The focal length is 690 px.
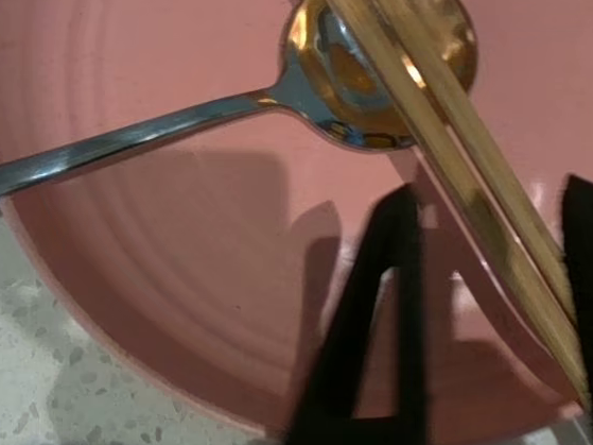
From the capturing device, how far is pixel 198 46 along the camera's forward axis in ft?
0.627

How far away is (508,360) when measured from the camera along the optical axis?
0.175 m

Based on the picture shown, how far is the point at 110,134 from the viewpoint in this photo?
179 millimetres

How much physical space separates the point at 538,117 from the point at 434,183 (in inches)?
1.40

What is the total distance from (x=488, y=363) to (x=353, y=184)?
60 mm

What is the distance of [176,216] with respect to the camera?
18.3cm

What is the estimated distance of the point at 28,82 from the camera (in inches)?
7.18

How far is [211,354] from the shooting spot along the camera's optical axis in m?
0.176

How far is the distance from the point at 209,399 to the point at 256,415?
0.43 inches

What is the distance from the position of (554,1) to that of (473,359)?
0.345 feet

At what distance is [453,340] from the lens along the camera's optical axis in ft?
0.584

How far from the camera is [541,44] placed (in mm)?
189

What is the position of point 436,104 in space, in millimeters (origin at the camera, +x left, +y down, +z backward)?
(-35, -29, -169)

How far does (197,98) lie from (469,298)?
3.48 inches

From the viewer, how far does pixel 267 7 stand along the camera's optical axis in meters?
0.194

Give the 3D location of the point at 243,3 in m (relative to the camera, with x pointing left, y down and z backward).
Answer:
(0.014, -0.059, -0.193)

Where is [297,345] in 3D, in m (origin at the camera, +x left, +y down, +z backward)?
(-0.001, 0.032, -0.179)

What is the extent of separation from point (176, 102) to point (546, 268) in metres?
0.103
